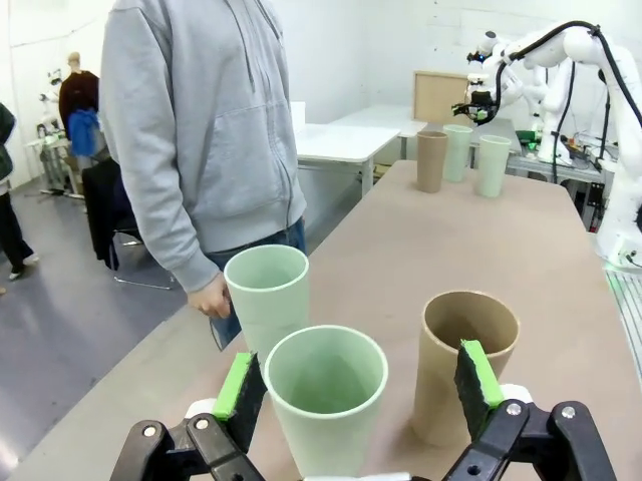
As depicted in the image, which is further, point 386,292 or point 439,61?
point 439,61

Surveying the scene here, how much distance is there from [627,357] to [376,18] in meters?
3.801

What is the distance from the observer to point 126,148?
522mm

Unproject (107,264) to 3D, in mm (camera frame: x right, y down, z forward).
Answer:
(-1412, 113, 2118)

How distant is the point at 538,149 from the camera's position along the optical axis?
207.3cm

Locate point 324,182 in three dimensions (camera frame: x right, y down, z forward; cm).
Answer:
(1.9, -49.5, 278.8)

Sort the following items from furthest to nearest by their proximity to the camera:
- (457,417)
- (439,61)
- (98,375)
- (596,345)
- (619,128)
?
1. (439,61)
2. (98,375)
3. (619,128)
4. (596,345)
5. (457,417)

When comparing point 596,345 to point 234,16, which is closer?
point 596,345

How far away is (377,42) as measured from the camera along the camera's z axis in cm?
335.8

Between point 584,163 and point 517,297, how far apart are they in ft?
6.521

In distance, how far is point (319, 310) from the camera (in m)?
0.553

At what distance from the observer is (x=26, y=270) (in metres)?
2.342

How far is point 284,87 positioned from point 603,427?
83.0cm

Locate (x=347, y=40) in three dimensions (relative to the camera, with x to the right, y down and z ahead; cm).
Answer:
(23.4, -189.3, 297.0)

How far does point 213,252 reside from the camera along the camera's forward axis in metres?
0.711

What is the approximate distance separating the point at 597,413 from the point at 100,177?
2385 millimetres

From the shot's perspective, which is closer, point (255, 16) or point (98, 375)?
point (255, 16)

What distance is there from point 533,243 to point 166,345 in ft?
5.517

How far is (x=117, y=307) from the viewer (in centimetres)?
196.8

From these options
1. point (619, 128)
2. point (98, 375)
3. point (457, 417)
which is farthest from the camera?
point (98, 375)

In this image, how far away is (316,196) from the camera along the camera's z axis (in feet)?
8.919

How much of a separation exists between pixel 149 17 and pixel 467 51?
356.1cm

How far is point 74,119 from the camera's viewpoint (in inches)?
109.36
